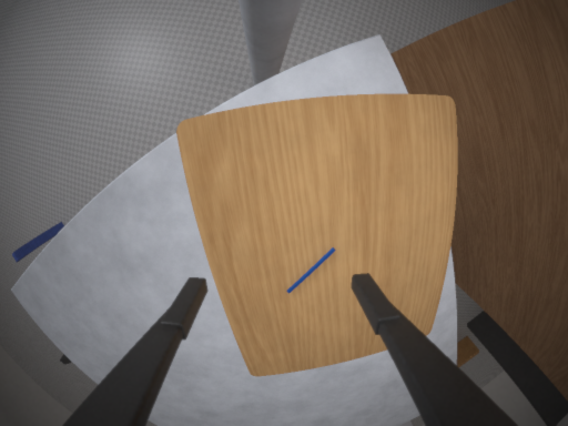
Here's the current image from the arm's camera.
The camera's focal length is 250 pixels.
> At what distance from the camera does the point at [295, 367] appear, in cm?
Approximately 36.9 cm.
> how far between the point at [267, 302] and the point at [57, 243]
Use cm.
Approximately 33.3 cm.
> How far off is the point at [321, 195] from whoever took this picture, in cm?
Approximately 27.5 cm.
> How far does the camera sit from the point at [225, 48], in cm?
Approximately 90.1 cm.
